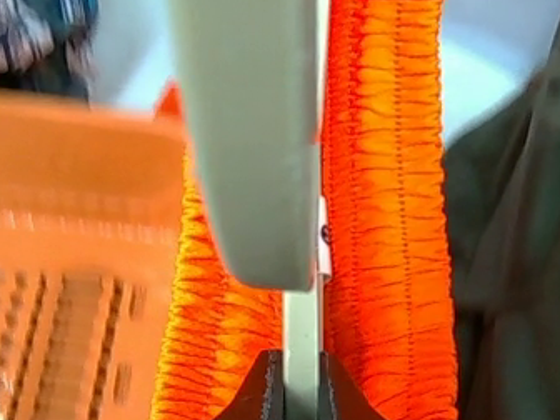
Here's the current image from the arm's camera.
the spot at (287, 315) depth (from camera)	12.1cm
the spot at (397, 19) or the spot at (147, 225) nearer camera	The spot at (397, 19)
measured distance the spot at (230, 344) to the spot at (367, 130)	6.9cm
